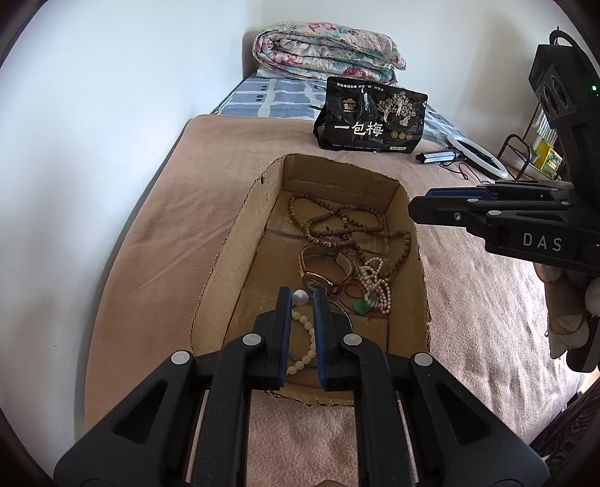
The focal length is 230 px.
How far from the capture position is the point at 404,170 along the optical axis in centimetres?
42.4

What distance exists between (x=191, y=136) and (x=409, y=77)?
161.5 cm

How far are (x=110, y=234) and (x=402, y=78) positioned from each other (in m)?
1.815

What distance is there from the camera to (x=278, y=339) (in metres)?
0.081

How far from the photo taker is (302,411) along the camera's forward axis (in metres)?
0.160

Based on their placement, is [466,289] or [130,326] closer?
[130,326]

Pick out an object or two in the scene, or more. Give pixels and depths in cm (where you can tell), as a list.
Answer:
- small round white bead (301, 297)
- pink blanket (210, 157): 37.5 cm

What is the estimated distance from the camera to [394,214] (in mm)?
285

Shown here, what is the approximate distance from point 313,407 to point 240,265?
0.496 ft

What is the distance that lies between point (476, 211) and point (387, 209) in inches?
8.38

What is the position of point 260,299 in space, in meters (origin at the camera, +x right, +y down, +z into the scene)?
(-0.040, 0.062, 0.220)

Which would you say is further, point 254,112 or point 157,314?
point 254,112

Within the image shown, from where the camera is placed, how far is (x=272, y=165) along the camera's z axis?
27.0 cm

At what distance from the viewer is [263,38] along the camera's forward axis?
2.372 feet

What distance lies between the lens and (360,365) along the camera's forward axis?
6.6 centimetres

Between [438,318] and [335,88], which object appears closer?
[438,318]

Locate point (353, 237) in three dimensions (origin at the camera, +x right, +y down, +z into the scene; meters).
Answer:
(0.065, 0.002, 0.282)

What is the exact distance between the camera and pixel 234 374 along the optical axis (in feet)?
0.200
